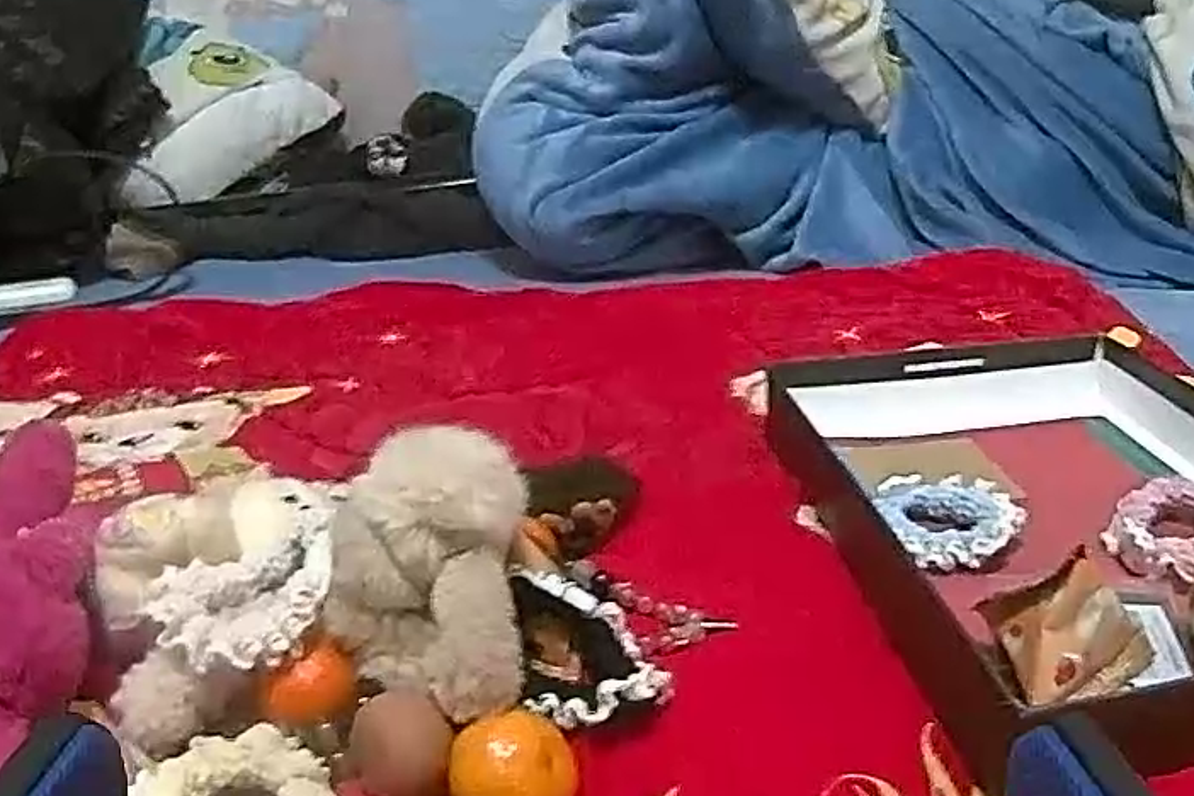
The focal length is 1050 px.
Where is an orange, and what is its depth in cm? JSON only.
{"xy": [516, 767], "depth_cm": 27.9}
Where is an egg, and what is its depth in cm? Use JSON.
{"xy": [402, 745], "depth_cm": 29.1}
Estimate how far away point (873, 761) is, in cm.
29.7
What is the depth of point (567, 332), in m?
0.743
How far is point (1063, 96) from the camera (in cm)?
91.4
